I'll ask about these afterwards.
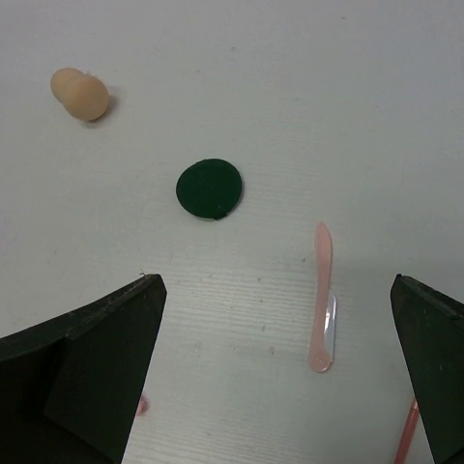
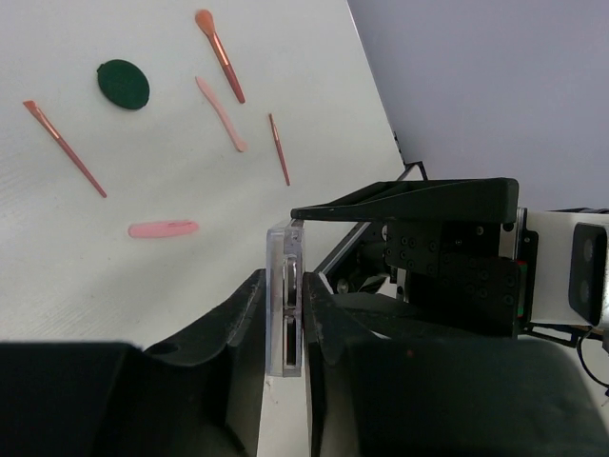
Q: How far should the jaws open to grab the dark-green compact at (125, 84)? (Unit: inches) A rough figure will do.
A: 2 in
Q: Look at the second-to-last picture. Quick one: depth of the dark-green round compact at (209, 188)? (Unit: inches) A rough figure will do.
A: 12 in
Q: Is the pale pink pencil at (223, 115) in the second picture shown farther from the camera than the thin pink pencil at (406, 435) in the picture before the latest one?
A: Yes
